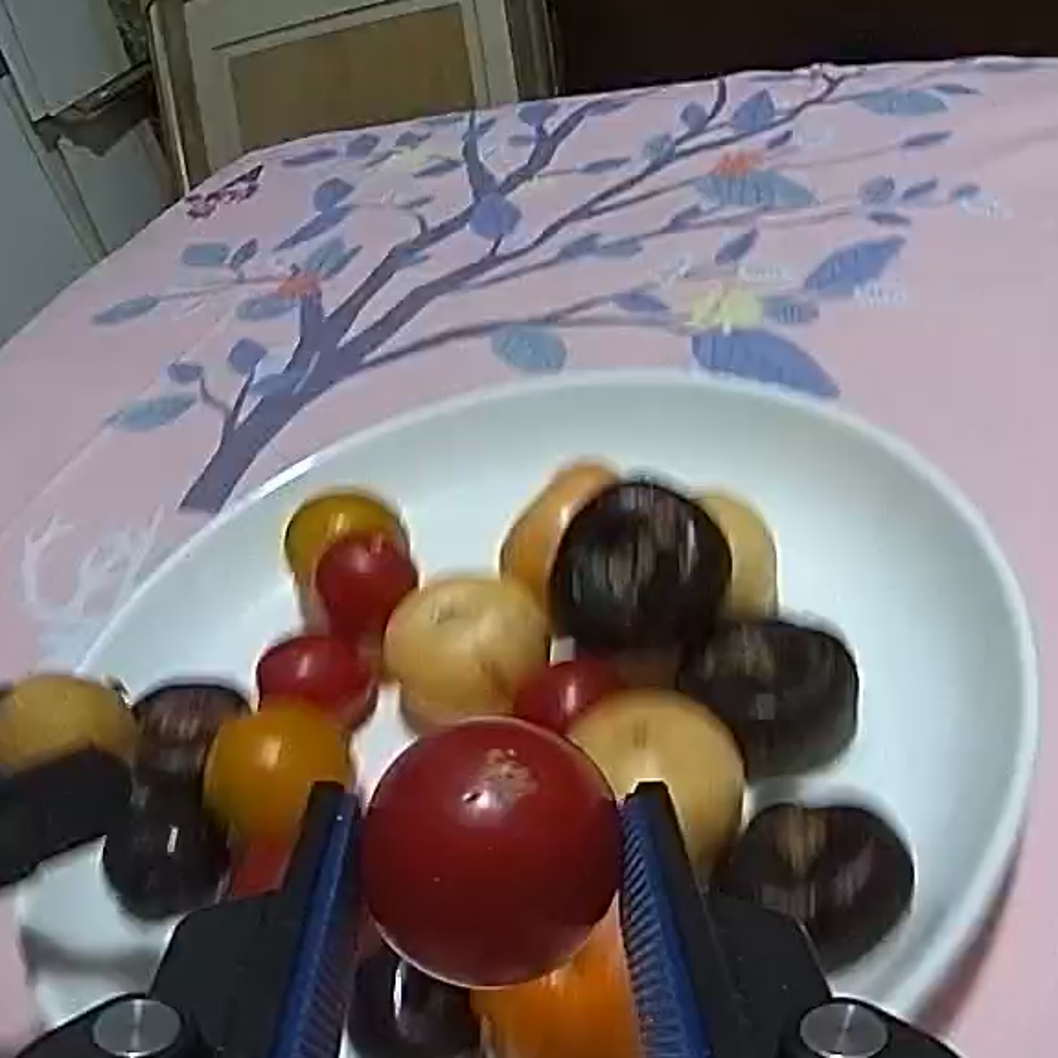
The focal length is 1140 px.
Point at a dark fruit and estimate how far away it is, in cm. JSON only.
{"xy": [784, 685], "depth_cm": 24.7}
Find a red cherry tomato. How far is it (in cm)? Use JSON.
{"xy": [488, 834], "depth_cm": 10.8}
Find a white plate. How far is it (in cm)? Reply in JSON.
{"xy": [887, 551], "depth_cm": 28.1}
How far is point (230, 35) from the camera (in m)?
1.496
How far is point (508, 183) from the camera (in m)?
0.599
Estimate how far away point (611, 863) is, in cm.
11.5
